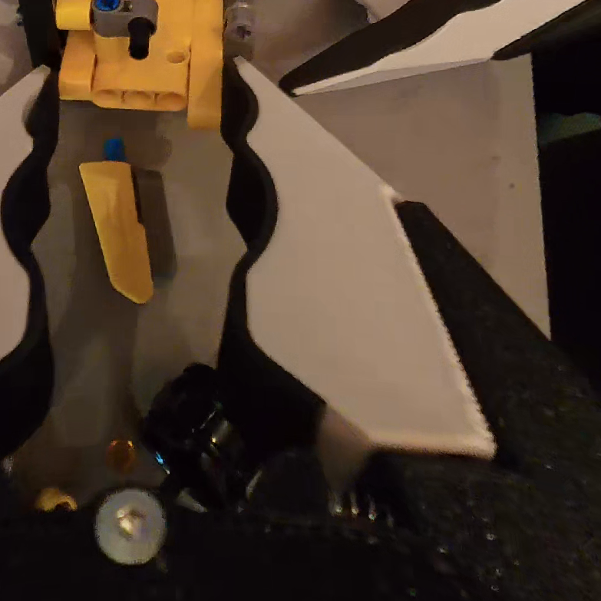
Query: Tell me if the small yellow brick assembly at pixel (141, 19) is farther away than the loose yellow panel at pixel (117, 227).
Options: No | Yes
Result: No
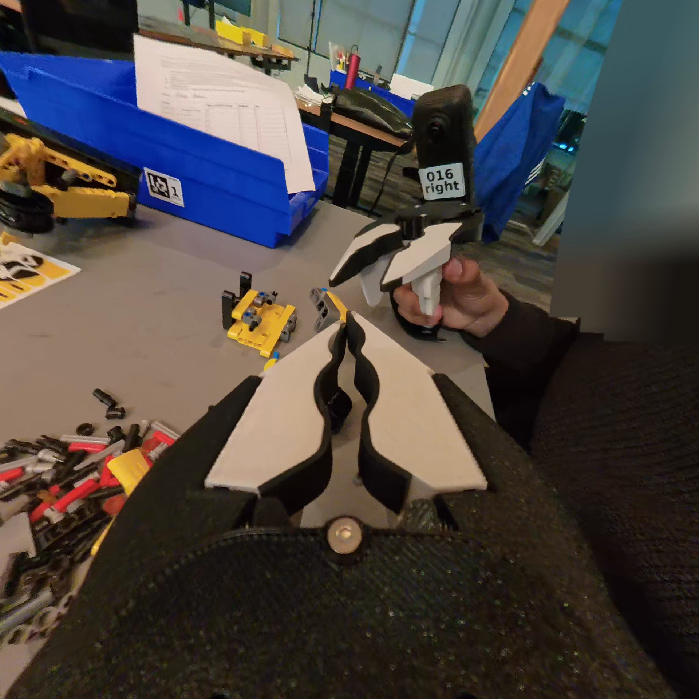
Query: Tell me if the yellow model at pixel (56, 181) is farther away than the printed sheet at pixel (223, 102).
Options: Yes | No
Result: No
